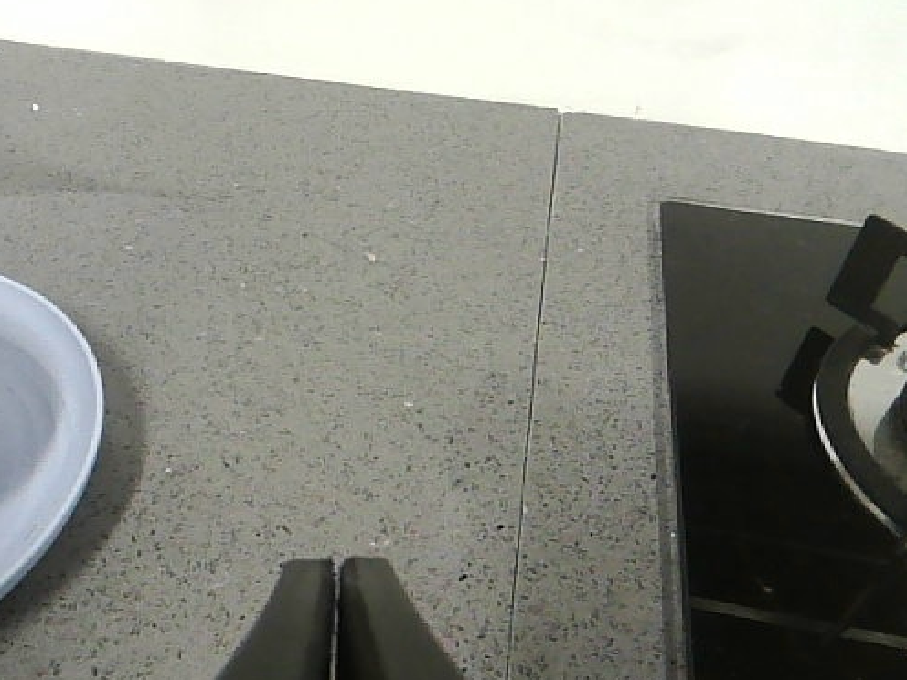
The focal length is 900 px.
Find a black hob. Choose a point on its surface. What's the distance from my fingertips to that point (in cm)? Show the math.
Where the fingertips would meet: pixel (340, 623), depth ≈ 12.0 cm
Black hob: pixel (805, 633), depth ≈ 32.1 cm
Forward = object depth − fingertip depth = 32.1 − 12.0 = 20.1 cm
Right of the fingertips ≈ 16.4 cm
Down from the fingertips ≈ 5.3 cm
Straight-line distance = √(forward² + right² + down²) = √(20.1² + 16.4² + 5.3²) = 26.5 cm
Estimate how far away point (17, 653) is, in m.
0.309
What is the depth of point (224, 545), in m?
0.343
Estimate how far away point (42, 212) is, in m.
0.510
